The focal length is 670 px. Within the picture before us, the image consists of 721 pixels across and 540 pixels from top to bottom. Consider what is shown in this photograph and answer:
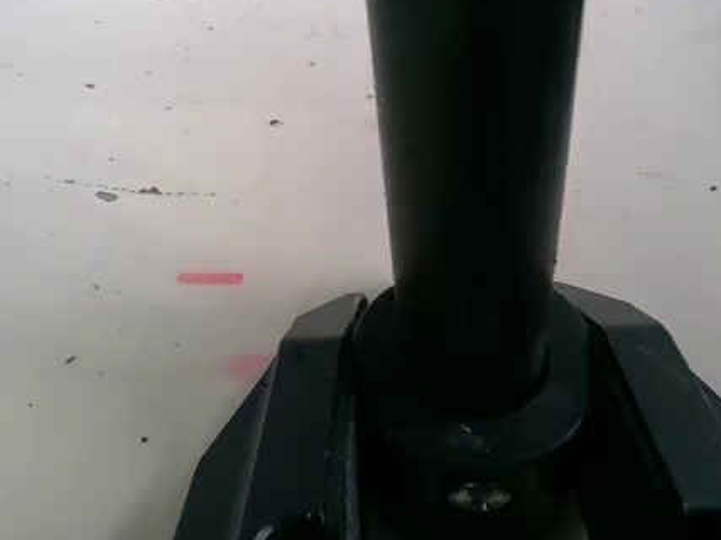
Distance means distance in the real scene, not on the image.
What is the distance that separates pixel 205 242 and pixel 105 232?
0.019 meters

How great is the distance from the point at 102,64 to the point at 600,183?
114 mm

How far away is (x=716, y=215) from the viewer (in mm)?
119

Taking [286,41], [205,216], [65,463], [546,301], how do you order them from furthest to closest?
[286,41] → [205,216] → [65,463] → [546,301]

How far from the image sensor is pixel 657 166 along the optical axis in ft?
0.420

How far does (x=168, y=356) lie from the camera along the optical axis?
10.4 centimetres

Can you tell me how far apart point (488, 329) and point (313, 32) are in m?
0.117

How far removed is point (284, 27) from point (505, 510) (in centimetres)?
12.9

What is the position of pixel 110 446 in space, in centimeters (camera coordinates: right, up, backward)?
(-3.4, -2.4, -9.4)

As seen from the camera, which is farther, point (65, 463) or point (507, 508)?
point (65, 463)

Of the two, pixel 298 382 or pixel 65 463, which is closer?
pixel 298 382

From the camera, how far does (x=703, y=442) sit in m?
0.061

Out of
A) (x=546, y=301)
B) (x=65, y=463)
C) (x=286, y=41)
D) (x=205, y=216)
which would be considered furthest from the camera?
(x=286, y=41)

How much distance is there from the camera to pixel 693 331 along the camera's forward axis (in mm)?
103

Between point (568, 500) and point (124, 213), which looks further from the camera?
point (124, 213)

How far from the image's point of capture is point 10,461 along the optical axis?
0.093 meters

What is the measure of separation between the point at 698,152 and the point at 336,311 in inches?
3.56

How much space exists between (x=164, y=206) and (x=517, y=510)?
0.277ft

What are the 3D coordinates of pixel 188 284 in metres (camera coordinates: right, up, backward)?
(-0.029, -0.002, -0.113)

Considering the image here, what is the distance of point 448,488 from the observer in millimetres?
69

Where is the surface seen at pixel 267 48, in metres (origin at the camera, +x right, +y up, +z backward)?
(-0.022, 0.052, -0.156)

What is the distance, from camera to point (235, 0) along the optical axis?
16.9cm

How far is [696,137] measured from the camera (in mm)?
134
